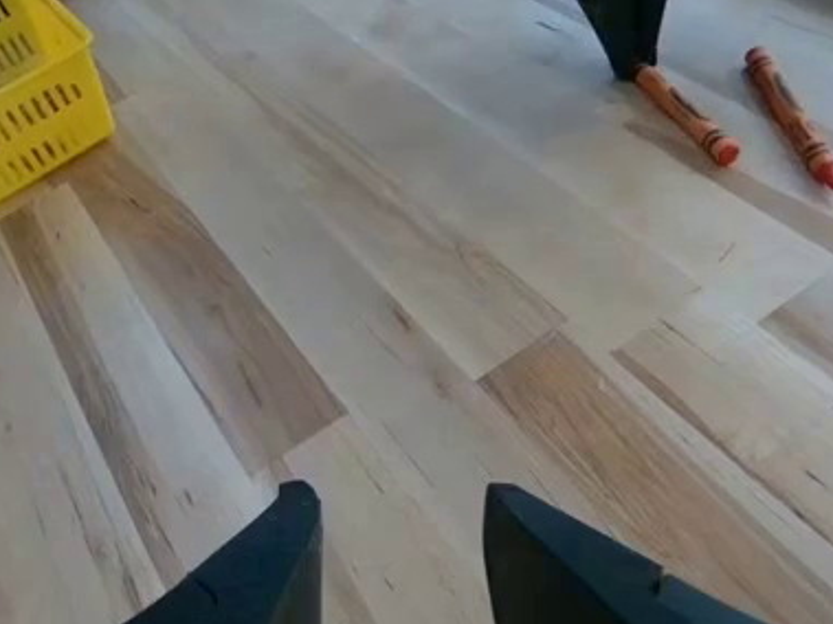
claw alignment to the orange crayon at (823, 163)	17 centimeters right, 4 centimeters up
